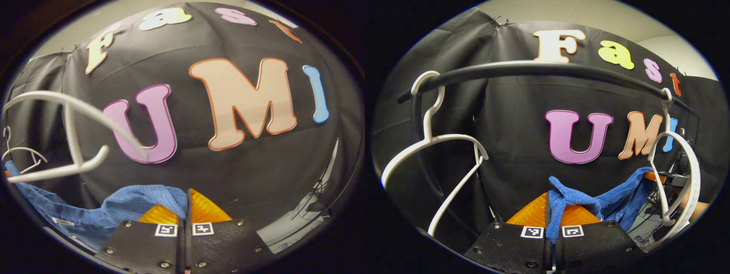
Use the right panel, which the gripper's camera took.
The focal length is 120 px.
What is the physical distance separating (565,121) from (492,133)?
326 millimetres

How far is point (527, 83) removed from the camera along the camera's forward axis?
0.48 meters

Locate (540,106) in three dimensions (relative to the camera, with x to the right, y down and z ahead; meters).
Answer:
(-0.029, -0.148, 0.500)

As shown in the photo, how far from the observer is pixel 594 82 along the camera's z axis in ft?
1.56

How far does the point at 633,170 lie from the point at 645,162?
10.9 cm

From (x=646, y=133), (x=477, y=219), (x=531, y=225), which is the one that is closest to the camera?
(x=531, y=225)

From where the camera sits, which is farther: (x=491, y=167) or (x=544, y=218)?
(x=491, y=167)

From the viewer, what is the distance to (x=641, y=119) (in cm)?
48.9

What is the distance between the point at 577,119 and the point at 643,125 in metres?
0.38

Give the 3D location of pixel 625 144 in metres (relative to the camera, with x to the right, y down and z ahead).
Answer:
(0.398, 0.041, 0.528)

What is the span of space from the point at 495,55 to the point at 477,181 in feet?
2.33

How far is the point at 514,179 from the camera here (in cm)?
53.5

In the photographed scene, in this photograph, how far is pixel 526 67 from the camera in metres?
0.09

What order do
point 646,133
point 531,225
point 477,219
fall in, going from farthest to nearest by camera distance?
point 646,133, point 477,219, point 531,225

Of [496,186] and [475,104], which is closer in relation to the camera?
[475,104]

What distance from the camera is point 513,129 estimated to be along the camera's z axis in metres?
0.51

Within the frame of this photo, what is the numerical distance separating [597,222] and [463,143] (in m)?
0.49

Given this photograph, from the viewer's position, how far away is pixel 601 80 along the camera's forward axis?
0.11 m

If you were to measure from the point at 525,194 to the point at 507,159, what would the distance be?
0.23 metres

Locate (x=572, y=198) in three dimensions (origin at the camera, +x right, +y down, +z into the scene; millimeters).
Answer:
(25, 70, 106)

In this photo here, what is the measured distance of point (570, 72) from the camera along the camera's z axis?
0.324 feet

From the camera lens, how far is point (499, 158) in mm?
516
